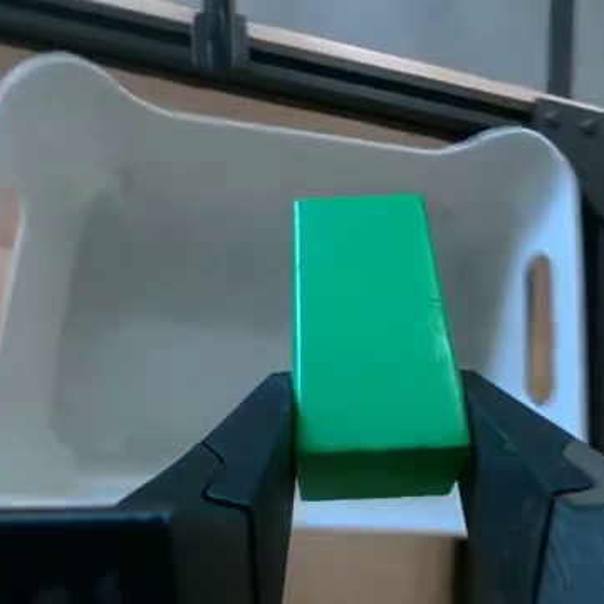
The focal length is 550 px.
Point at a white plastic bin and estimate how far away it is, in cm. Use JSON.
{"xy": [145, 328], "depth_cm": 24.0}
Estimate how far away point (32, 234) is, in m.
0.20
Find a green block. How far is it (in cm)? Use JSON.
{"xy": [376, 376], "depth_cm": 9.9}
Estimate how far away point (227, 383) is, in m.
0.24
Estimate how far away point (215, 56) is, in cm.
25.0
